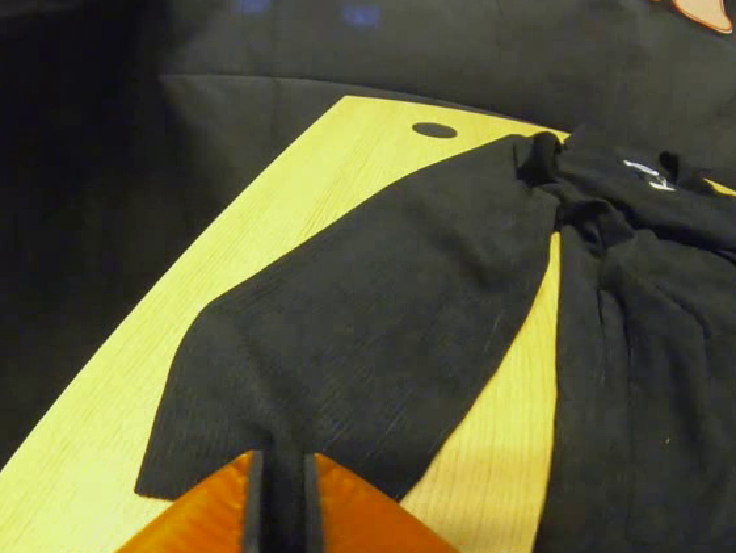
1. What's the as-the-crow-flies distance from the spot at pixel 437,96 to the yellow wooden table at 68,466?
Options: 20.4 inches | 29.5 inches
29.5 inches
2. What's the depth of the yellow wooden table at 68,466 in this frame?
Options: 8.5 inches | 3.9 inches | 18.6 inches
3.9 inches
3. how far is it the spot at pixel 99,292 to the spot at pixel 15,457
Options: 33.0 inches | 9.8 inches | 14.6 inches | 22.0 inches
22.0 inches
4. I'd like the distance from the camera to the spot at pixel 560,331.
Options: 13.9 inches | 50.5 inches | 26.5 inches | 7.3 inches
7.3 inches
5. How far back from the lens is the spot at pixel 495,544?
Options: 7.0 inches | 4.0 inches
4.0 inches
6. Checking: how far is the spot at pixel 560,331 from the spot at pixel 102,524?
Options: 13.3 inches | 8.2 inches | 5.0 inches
8.2 inches
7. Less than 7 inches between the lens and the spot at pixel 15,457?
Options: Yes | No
Yes
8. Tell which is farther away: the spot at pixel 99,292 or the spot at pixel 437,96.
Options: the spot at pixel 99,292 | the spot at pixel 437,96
the spot at pixel 437,96
